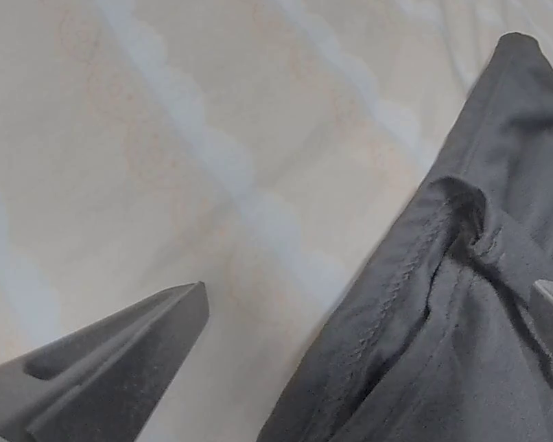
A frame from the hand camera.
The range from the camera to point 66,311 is 108 millimeters.
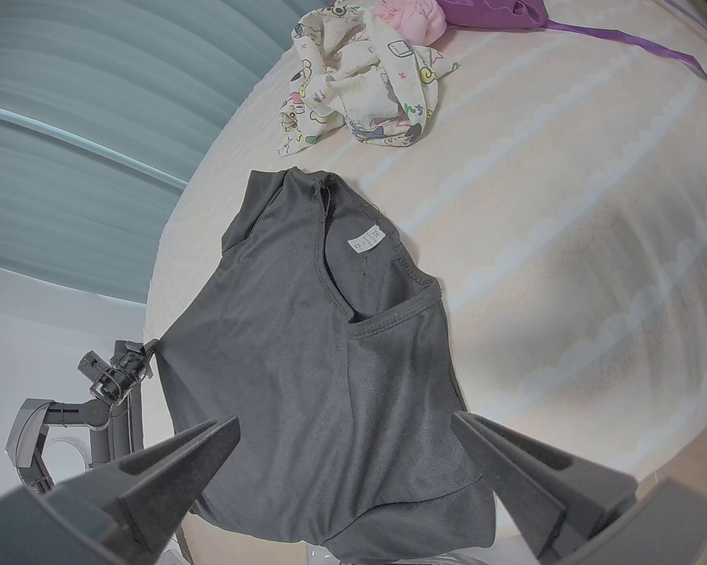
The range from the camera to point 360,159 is 255 millimeters.
